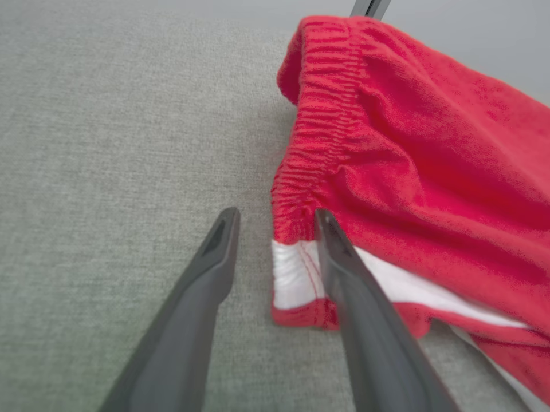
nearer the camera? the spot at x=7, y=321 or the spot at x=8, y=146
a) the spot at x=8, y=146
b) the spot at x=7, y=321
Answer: b) the spot at x=7, y=321
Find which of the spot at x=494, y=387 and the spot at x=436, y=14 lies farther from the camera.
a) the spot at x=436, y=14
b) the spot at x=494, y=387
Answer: a) the spot at x=436, y=14
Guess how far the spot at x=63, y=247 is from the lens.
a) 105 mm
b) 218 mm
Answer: a) 105 mm
